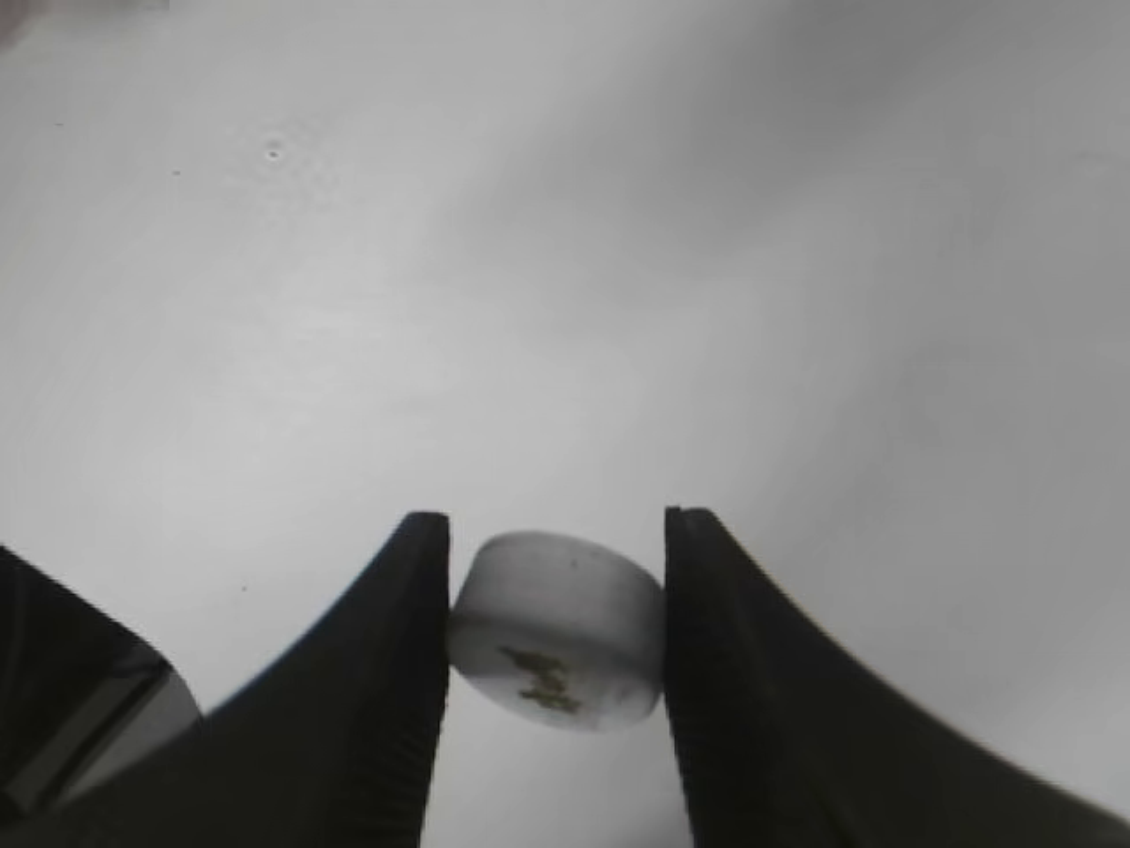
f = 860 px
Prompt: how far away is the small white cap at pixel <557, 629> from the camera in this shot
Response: Around 10.2 cm

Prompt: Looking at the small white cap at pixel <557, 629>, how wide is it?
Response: Around 2.7 cm

